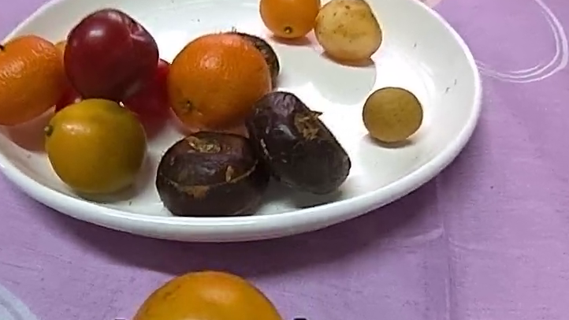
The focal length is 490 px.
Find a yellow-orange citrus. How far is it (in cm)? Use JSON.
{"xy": [95, 146], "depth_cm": 17.4}
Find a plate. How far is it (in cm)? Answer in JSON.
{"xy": [448, 137], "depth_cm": 17.9}
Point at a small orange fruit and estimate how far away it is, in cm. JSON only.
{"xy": [290, 7], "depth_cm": 26.1}
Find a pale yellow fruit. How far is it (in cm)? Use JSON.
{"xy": [347, 30], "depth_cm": 24.2}
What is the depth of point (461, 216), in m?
0.181
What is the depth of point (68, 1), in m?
0.287
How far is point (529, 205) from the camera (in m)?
0.179
